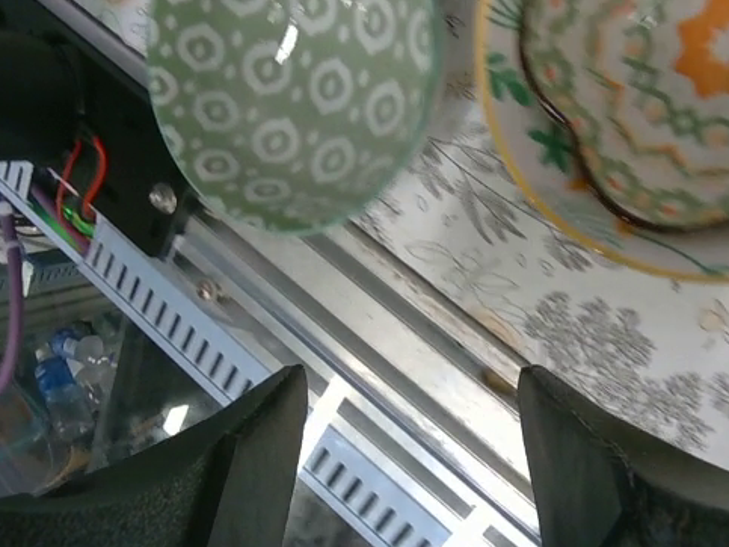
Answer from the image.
> how far the green bowl located at [290, 73] from the spot at pixel [649, 455]
[millimetres] Answer in a sentence.
My estimate is 203 millimeters.
> camera to the yellow-rimmed bowl located at [713, 88] distance pls
[millimetres] Tell me briefly.
Estimated at 165 millimeters.
> Of the spot at pixel [649, 455] and the spot at pixel [196, 121], which lies nearer to the camera? Answer in a sentence.
The nearer one is the spot at pixel [649, 455].
